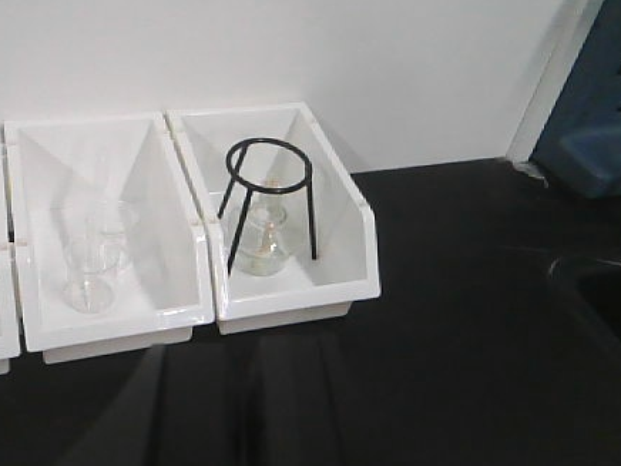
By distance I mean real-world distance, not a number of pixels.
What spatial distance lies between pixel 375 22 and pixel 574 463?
1.461 ft

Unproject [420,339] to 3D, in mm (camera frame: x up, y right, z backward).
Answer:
(-102, 104, -689)

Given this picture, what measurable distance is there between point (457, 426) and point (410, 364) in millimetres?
68

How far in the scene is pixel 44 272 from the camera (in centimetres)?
64.6

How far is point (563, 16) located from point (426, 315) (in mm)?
373

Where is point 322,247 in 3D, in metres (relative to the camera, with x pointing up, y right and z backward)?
(-0.014, 0.012, -0.705)

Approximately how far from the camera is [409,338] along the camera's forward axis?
68.8 centimetres

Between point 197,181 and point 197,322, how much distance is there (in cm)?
13.0

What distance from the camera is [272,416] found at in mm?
91

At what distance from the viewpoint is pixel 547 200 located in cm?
88.6

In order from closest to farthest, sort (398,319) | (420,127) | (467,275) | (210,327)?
(210,327) < (398,319) < (467,275) < (420,127)

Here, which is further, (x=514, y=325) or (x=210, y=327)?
(x=514, y=325)

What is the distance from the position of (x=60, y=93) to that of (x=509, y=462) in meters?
0.51

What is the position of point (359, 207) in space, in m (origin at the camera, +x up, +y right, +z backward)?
(0.023, 0.044, -0.643)

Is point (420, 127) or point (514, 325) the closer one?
point (514, 325)

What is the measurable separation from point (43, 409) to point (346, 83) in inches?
17.57

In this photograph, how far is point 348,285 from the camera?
24.90 inches

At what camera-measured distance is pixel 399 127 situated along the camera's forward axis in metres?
0.84

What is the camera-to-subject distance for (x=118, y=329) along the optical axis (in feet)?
1.83

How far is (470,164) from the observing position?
91.3 centimetres

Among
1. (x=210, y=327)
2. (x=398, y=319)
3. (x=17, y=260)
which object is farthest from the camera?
(x=398, y=319)

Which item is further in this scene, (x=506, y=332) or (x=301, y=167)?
(x=506, y=332)

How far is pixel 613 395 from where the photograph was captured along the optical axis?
0.69m
